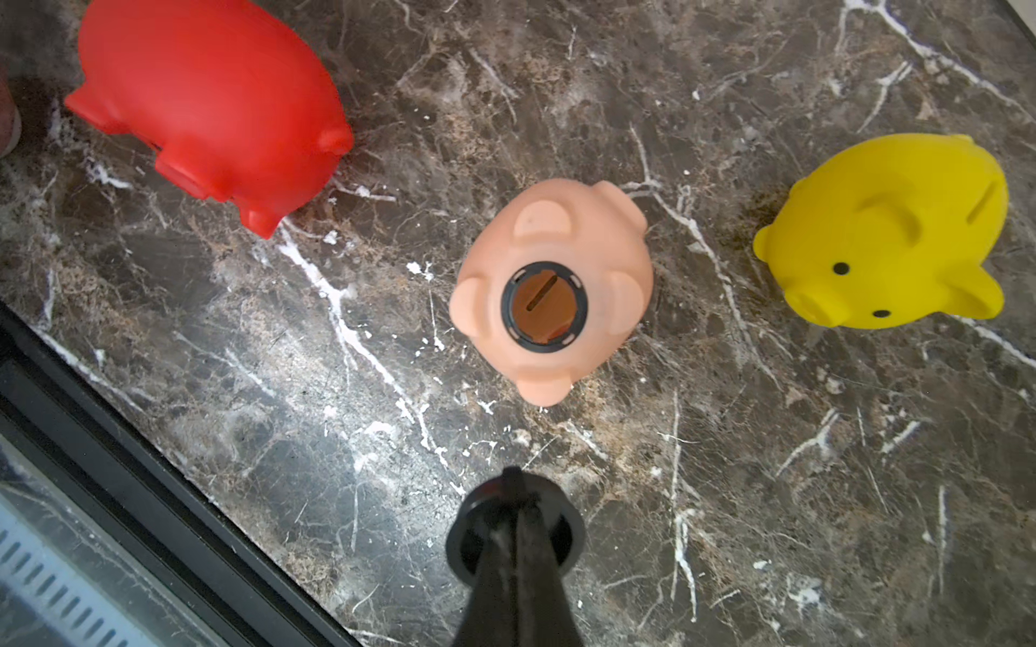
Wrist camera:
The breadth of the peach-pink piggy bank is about 4.4 in.
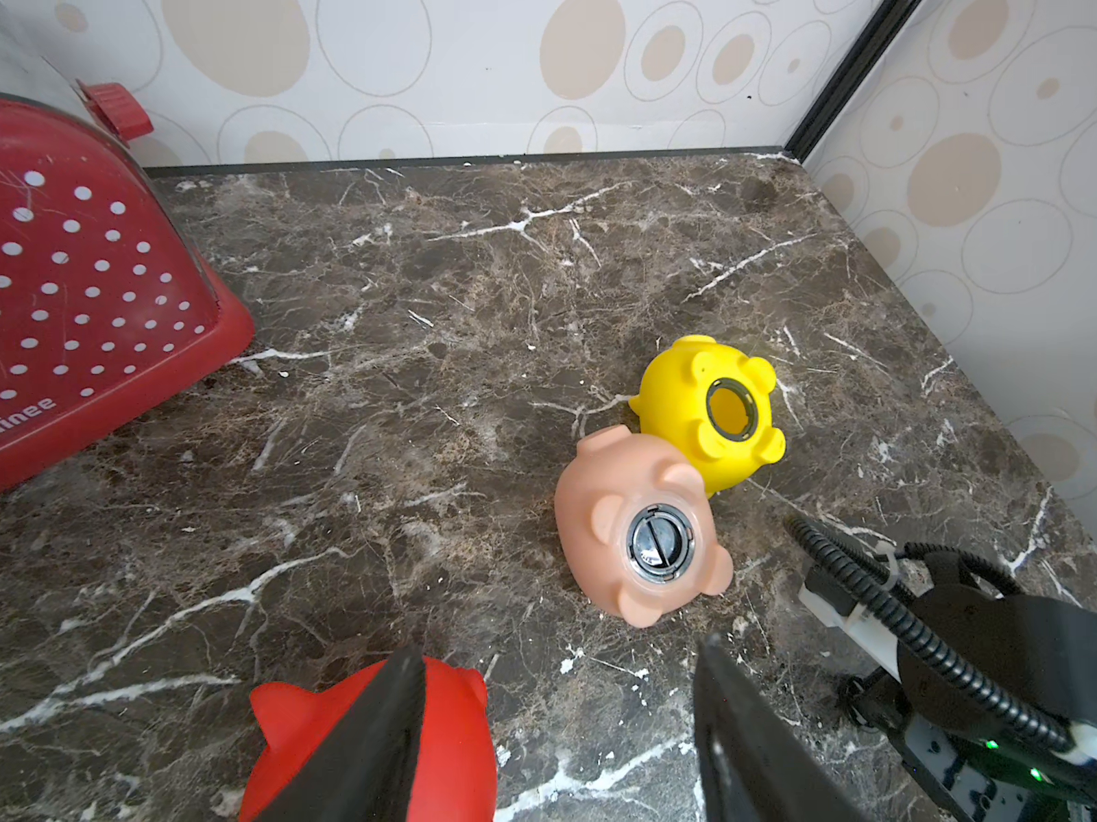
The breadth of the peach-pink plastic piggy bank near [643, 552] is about 3.7 in.
